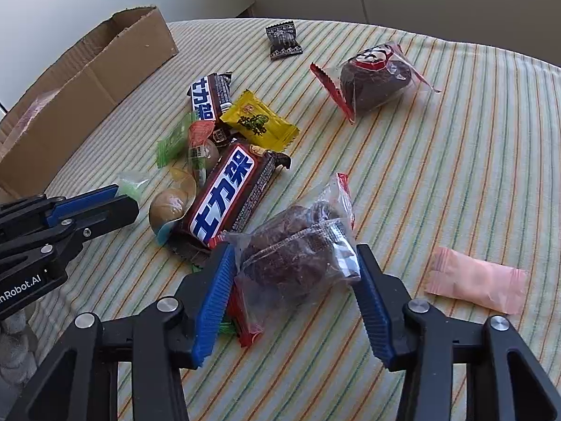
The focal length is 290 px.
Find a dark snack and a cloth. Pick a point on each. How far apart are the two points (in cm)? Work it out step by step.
Dark snack: pixel (231, 192), depth ~ 14.5 cm
Cloth: pixel (527, 167), depth ~ 13.0 cm
Difference in the image plane ~ 17.3 cm
Depth difference = 14.5 - 13.0 = 1.5 cm
Distance = sqrt(difference in the image plane**2 + depth difference**2) = sqrt(17.3**2 + 1.5**2) = 17.4 cm
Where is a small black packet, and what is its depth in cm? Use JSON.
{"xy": [281, 34], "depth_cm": 24.4}
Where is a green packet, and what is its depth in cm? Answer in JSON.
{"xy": [169, 148], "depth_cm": 19.4}
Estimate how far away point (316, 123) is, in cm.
18.5
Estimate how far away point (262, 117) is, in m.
0.18
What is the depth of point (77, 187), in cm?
20.1
